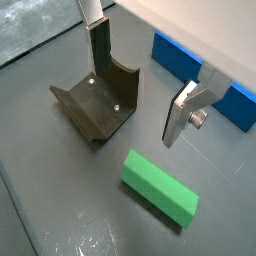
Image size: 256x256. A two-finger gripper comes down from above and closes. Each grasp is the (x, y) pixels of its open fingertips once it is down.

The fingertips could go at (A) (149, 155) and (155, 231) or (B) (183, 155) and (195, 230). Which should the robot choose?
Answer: A

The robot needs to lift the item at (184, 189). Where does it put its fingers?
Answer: [[142, 219], [165, 167]]

